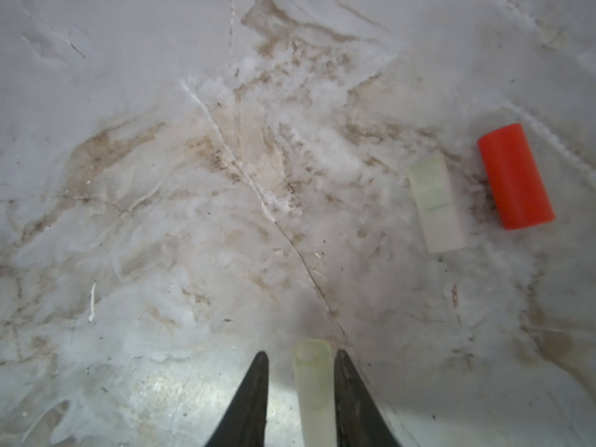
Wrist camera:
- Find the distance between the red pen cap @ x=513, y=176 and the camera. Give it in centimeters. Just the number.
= 9.7
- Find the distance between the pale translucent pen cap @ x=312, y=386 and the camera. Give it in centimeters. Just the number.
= 11.4
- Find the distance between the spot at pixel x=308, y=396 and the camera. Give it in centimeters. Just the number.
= 11.4
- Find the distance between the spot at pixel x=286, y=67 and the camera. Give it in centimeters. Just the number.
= 12.7
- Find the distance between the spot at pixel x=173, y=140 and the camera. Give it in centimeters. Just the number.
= 13.2
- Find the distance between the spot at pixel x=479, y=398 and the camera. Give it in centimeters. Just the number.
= 10.5
